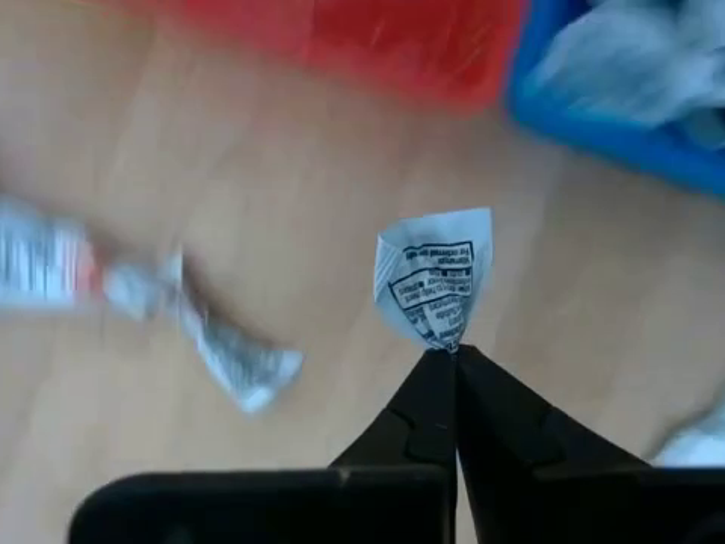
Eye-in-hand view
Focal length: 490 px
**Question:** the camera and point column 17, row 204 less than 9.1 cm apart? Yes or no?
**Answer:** No.

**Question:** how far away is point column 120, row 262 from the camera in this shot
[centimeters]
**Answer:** 16.8 cm.

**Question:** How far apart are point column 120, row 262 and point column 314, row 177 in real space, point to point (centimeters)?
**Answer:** 7.0 cm.

